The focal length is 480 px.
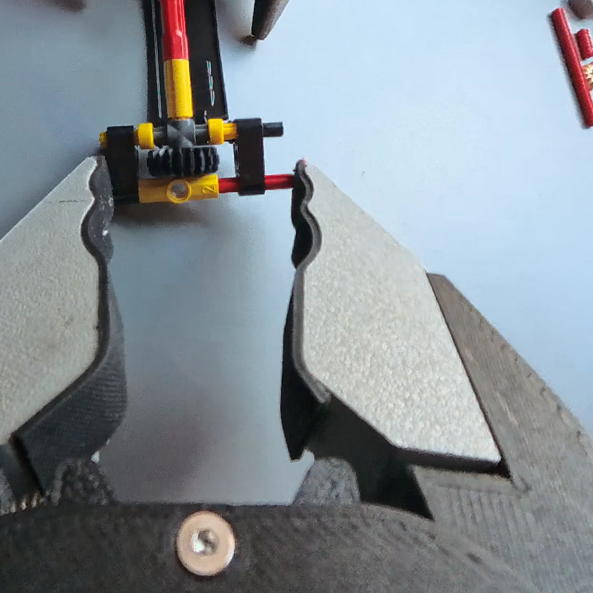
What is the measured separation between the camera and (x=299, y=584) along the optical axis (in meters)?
0.05

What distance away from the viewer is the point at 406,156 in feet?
0.65

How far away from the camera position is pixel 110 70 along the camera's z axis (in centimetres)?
14.3

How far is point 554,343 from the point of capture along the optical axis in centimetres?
21.8

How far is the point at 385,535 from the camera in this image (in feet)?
0.19

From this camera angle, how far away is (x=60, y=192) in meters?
0.10

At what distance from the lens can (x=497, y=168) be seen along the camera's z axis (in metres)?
0.22
